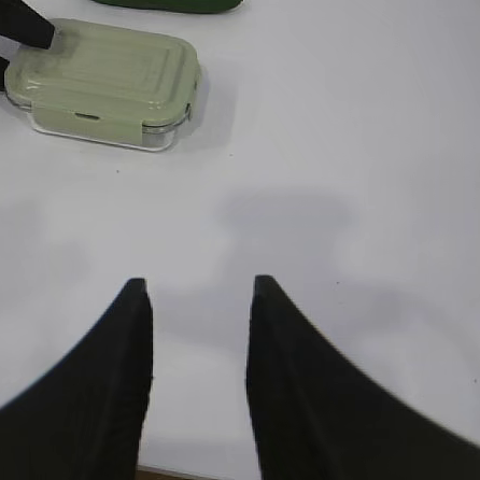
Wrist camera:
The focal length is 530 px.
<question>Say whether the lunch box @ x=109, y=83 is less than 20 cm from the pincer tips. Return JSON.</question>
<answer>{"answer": false}</answer>
